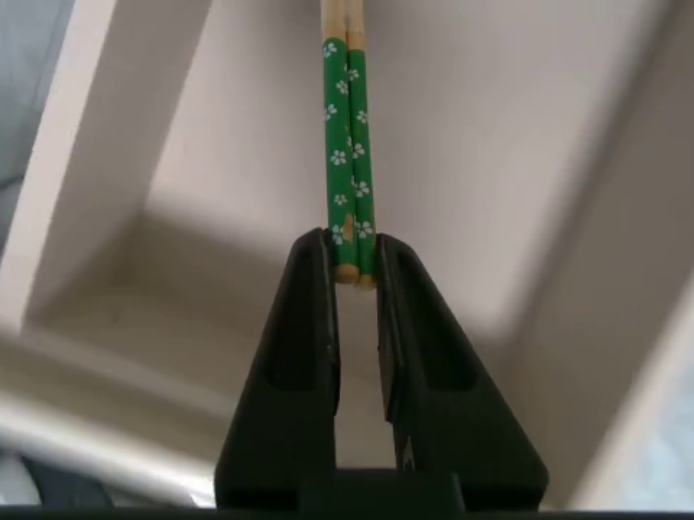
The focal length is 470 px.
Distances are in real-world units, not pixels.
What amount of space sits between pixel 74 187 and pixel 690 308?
0.35 meters

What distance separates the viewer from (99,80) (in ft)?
0.76

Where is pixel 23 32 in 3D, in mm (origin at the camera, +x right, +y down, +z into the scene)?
(-496, -350, 680)

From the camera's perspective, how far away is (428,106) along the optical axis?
0.37m

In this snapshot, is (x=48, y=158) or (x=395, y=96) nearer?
(x=48, y=158)

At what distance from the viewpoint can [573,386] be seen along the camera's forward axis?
331 millimetres

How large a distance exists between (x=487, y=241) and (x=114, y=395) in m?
0.30

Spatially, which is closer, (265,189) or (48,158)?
(48,158)

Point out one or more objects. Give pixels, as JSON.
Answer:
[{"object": "chopsticks", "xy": [343, 130]}]

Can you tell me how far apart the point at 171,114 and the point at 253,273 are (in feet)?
0.45

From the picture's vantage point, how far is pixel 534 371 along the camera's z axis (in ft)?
1.23

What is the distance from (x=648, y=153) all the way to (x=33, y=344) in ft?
1.35

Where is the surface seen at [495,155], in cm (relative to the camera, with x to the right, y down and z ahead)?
(11.7, -8.4, 38.2)

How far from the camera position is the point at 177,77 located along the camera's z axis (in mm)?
332

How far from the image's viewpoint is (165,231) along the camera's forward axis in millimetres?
364

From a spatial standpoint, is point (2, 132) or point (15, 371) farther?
point (2, 132)

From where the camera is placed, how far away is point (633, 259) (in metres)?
0.32

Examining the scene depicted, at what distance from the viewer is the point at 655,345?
0.921ft
